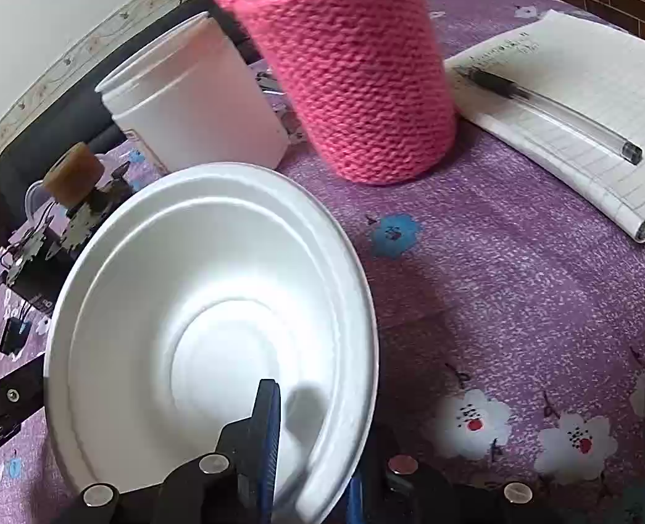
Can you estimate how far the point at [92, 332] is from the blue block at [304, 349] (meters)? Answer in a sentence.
This photo doesn't show any blue block.

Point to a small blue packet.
I can't see the small blue packet here.

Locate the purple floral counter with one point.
[523, 249]

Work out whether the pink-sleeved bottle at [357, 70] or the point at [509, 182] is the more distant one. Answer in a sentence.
In terms of distance to the camera, between the pink-sleeved bottle at [357, 70] and the point at [509, 182] the larger belongs to the point at [509, 182].

